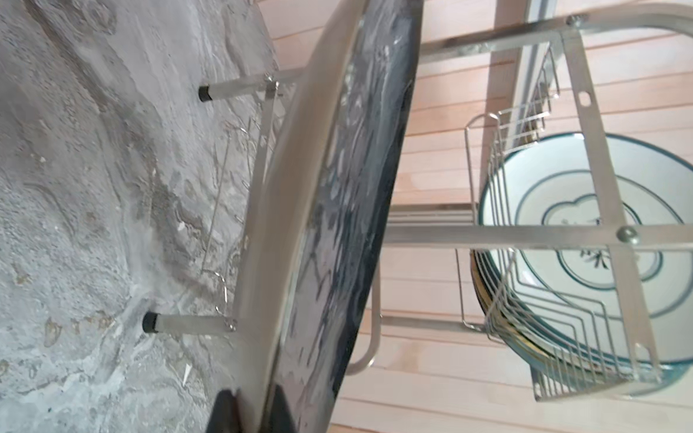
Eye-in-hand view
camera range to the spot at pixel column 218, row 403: 8.7 centimetres
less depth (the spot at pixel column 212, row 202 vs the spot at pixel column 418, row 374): the spot at pixel column 212, row 202
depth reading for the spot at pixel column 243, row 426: 7.9 centimetres
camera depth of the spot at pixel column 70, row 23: 22.6 centimetres
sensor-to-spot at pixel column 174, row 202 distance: 34.7 centimetres
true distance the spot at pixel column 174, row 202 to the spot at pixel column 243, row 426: 30.7 centimetres
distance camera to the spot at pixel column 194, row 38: 38.4 centimetres
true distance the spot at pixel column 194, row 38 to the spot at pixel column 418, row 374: 80.1 centimetres
